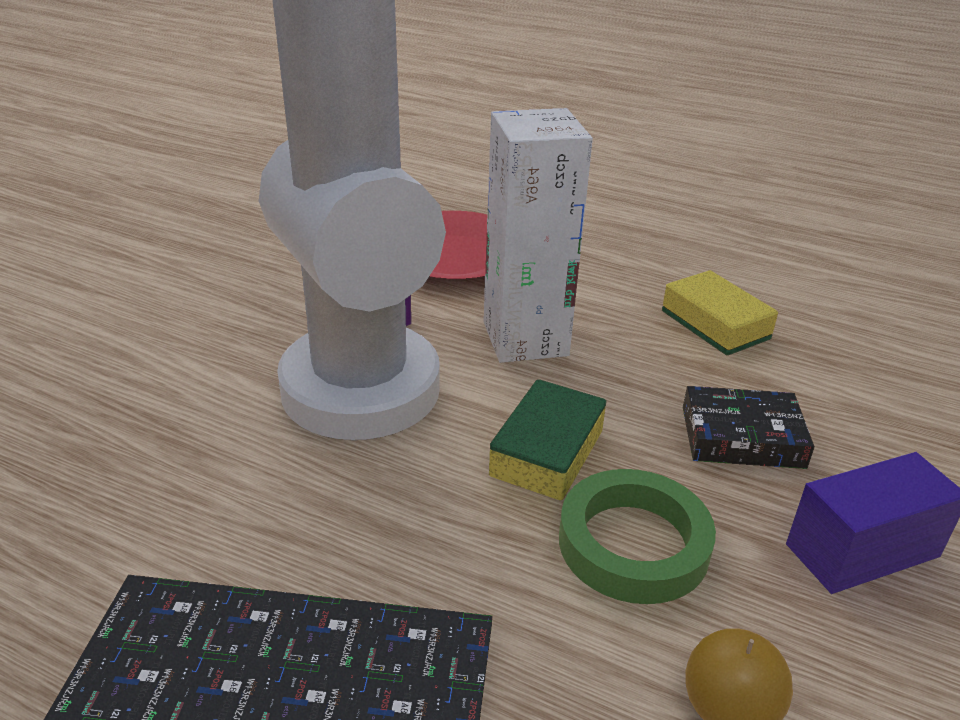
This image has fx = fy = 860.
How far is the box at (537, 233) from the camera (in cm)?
78.4
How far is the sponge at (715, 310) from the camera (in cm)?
84.4
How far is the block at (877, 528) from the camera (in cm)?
60.4
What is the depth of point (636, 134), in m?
1.33
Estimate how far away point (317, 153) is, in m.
0.60
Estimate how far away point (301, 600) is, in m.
0.57
